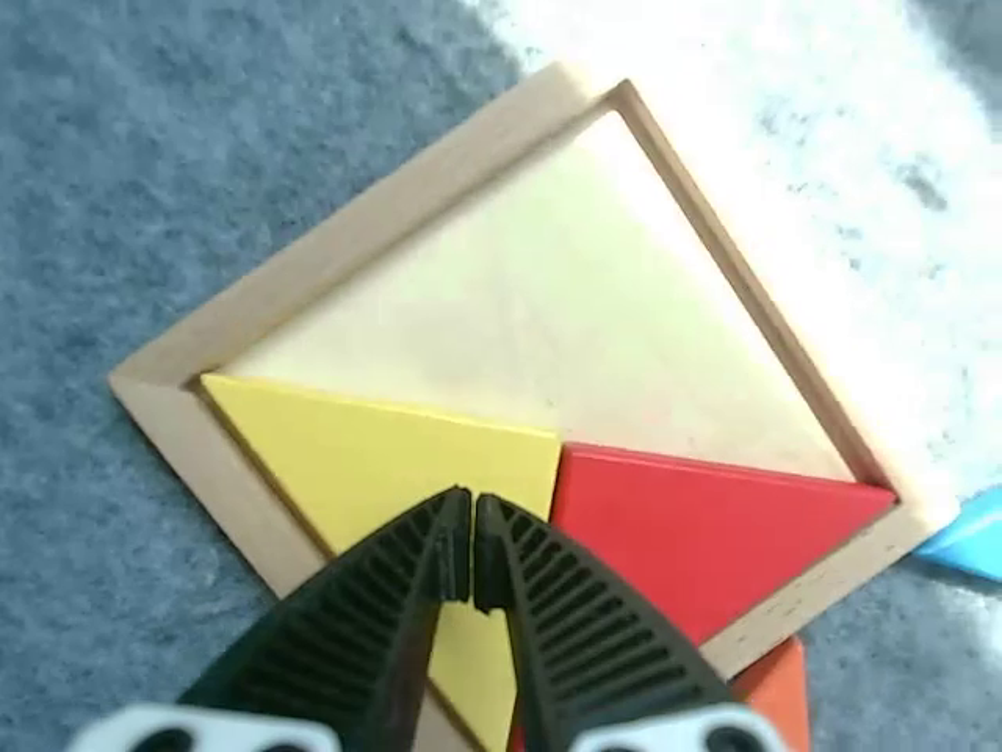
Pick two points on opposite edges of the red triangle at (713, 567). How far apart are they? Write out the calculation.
Actual span ≈ 3.6 cm
Edges: (703, 642), (728, 465)
Apparent span = √((728 - 703)² + (642 - 465)²) = 179 px
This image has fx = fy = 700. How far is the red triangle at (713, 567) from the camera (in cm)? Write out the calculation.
Distance from the camera = focal length × actual span / apparent span = 700 × 3.6 / 179 = 14.1 cm
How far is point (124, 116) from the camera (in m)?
0.134
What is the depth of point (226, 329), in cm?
13.0
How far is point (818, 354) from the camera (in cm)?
14.9
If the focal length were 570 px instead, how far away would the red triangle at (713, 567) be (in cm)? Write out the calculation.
Distance from the camera = focal length × actual span / apparent span = 570 × 3.6 / 179 = 11.5 cm
